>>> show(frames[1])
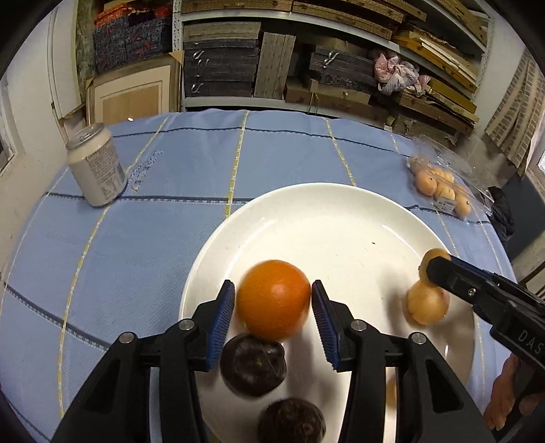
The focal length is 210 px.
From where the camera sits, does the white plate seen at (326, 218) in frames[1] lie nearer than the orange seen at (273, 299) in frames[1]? no
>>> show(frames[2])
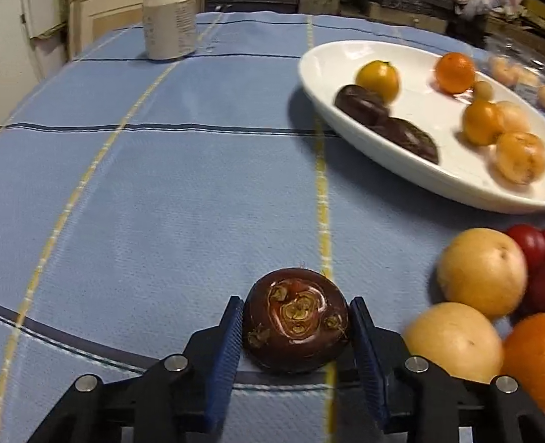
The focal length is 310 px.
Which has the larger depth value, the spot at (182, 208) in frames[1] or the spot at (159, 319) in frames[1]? the spot at (182, 208) in frames[1]
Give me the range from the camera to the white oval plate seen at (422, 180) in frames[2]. approx. 5.9 inches
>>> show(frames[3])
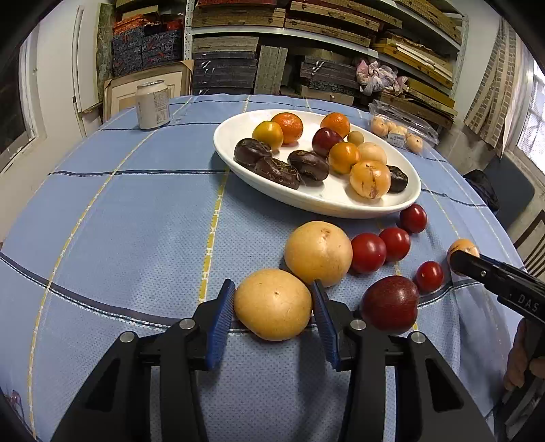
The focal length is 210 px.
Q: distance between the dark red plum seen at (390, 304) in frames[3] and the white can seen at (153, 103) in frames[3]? approx. 16.5 inches
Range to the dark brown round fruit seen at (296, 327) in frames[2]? approx. 4.1 inches
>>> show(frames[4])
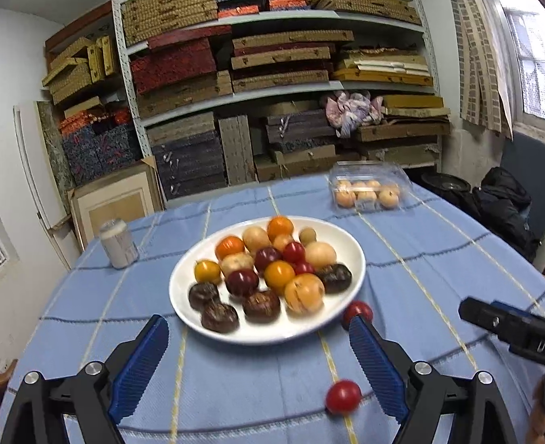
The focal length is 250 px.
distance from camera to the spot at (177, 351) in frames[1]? approx. 2.4 inches
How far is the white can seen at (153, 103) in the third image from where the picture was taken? approx. 10.6 inches
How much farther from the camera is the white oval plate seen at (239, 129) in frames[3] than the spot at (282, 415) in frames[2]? 6.0 inches
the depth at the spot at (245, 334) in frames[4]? approx. 9.7 inches
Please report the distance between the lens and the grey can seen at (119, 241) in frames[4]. approx. 16.0 inches
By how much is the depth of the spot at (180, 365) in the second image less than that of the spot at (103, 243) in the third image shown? 2.5 inches
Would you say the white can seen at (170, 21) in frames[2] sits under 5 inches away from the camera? no
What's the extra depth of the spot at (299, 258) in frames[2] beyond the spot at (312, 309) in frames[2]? approx. 1.6 inches
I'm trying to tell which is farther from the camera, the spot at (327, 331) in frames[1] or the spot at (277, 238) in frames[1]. the spot at (277, 238) in frames[1]
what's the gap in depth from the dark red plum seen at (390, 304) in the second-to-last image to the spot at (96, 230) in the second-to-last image approx. 1.7 inches
